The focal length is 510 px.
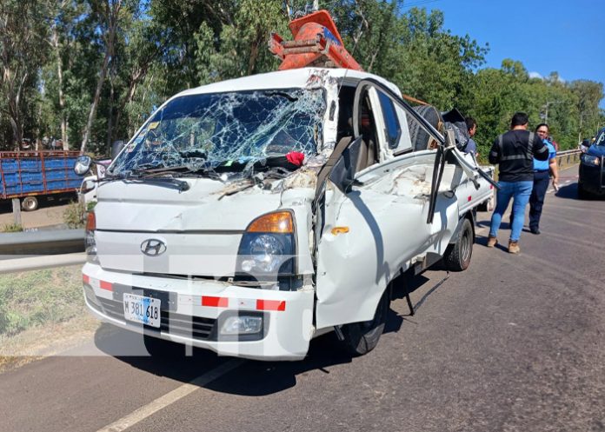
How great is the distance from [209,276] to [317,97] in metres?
1.64

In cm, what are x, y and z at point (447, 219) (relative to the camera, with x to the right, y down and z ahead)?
(139, 3, 486)

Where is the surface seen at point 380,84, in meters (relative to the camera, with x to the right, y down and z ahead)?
(0.64, -1.08, 4.19)

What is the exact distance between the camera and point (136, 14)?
24781 millimetres

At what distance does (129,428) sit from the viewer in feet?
10.1

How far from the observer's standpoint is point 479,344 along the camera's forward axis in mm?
4207

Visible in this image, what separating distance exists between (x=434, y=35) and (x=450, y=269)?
122ft

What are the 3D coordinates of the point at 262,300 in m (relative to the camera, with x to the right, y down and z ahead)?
(-0.23, 0.49, 2.96)

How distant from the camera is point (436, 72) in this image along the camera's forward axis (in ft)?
88.6

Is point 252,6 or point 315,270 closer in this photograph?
point 315,270

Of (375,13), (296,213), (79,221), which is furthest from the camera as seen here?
(375,13)

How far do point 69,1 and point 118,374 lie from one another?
3037 centimetres

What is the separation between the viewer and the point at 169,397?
3438 millimetres

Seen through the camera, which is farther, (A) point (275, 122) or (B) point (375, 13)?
(B) point (375, 13)

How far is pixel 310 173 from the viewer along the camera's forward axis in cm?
329

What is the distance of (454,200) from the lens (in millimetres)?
5223

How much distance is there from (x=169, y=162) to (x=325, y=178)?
144 centimetres

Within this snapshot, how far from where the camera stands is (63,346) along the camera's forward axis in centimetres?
442

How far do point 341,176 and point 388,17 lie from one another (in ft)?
77.5

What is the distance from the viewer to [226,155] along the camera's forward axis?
12.6 ft

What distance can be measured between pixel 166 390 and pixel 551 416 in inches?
98.9

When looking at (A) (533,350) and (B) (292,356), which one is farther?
(A) (533,350)

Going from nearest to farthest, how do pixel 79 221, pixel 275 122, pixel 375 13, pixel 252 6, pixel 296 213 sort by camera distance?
pixel 296 213 → pixel 275 122 → pixel 79 221 → pixel 252 6 → pixel 375 13
